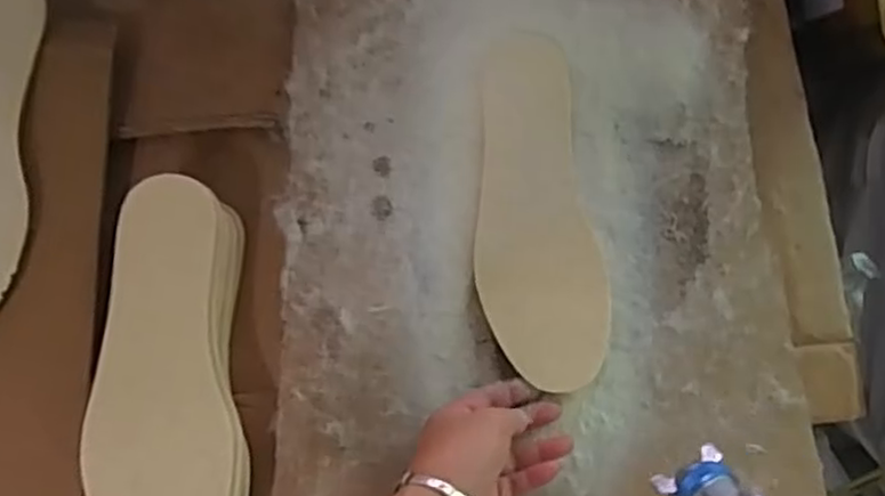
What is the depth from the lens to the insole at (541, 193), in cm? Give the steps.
Edge pixels: (500, 40), (571, 394)
Physical span parallel to the image plane ~ 26.7 cm
Span in pixels = sqrt((571 - 500)**2 + (394 - 40)**2) = 361 px
Focal length ~ 780 px
Distance from the camera = focal length * physical span / span in pixels = 780 * 26.7 / 361 = 57.7 cm
